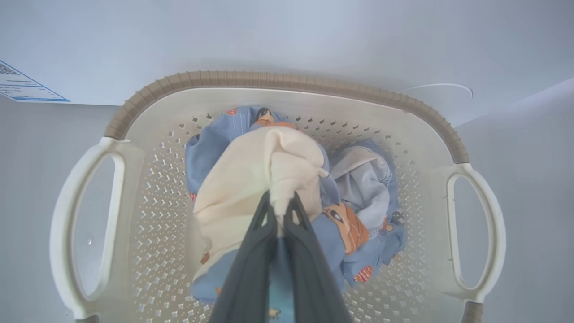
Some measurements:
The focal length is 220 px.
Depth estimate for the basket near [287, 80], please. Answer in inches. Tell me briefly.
The distance from the camera to the basket near [287, 80] is 7.6 inches.
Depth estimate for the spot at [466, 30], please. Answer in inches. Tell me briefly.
The distance from the camera to the spot at [466, 30] is 5.9 inches.
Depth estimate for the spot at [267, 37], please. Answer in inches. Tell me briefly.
The distance from the camera to the spot at [267, 37] is 6.5 inches.
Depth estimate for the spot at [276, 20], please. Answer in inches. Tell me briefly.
The distance from the camera to the spot at [276, 20] is 5.9 inches.
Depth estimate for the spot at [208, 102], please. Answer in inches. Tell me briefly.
The distance from the camera to the spot at [208, 102] is 7.8 inches.
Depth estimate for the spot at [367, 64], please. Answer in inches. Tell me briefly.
The distance from the camera to the spot at [367, 64] is 7.6 inches.
